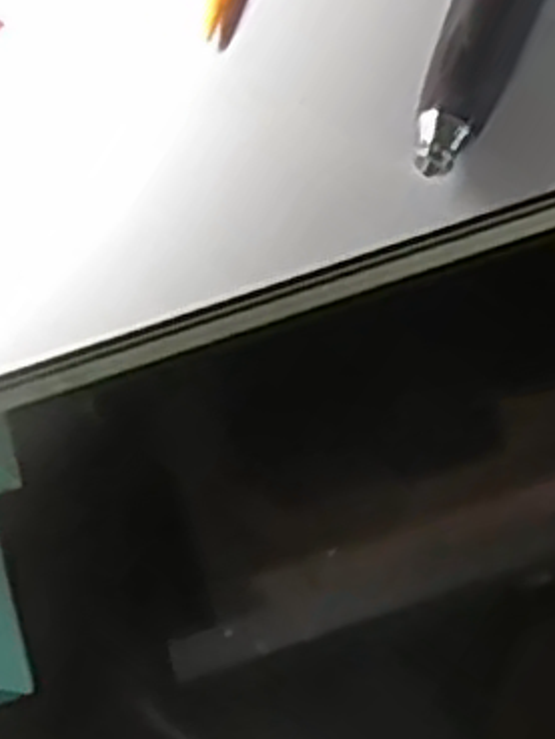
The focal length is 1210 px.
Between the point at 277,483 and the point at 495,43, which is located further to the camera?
the point at 277,483

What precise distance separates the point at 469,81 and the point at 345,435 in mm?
198

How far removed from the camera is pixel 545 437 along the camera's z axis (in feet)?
1.698

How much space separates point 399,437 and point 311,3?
0.645 feet

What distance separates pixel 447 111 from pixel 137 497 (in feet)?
0.668

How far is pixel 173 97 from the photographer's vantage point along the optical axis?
0.391 m

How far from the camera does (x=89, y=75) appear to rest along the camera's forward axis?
394mm

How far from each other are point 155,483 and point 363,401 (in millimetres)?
99

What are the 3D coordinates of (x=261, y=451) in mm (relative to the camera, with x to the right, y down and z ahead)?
(-7, 34, 505)

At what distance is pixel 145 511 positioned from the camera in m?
0.472

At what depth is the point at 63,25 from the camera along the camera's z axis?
0.397 metres

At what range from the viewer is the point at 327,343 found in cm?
52.1

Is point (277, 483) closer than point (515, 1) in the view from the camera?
No

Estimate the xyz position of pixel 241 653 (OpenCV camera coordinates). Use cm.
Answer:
(-1.2, 9.8, 41.3)

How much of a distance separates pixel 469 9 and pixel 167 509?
223 mm

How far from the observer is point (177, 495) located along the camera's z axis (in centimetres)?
48.3

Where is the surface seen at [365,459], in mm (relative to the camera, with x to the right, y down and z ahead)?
(37, 38, 512)

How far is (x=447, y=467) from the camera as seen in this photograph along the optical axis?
514 millimetres

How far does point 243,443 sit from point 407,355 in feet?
0.273

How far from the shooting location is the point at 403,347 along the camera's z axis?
52.7 centimetres
